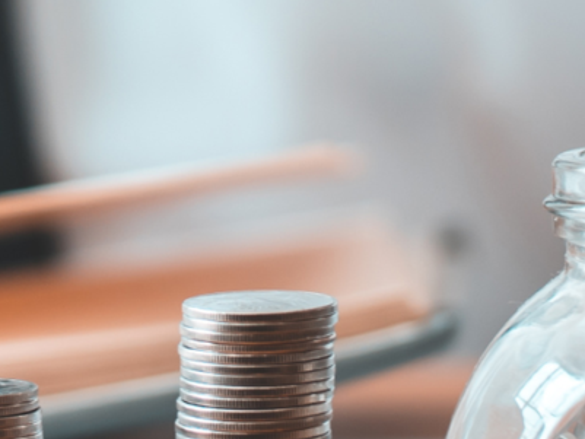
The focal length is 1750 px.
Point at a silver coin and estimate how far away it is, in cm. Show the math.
Pixel: (260, 307)
Opposite edges: (183, 308), (336, 305)
Apparent size = √((336 - 183)² + (308 - 305)²) = 153 px
True size ≈ 2.6 cm
Distance = focal length × true size / apparent size = 1750 × 2.6 / 153 = 29.7 cm
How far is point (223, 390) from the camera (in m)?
0.29
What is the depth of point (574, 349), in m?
0.26
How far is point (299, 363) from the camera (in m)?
0.30
